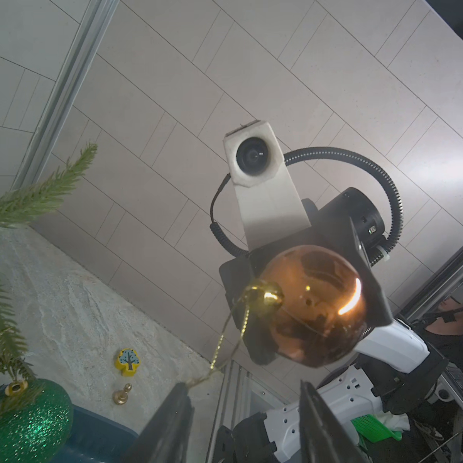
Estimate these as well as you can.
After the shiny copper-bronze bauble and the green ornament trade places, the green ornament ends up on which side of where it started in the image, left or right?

right

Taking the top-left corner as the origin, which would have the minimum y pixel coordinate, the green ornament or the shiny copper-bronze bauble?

the shiny copper-bronze bauble

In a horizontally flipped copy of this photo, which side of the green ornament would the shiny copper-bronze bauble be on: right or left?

left

